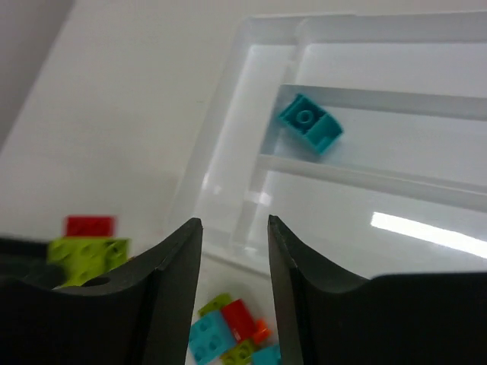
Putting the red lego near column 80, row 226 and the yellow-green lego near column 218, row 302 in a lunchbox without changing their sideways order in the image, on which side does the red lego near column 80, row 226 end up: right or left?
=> left
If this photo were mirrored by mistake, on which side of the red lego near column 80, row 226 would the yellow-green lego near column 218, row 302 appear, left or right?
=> left
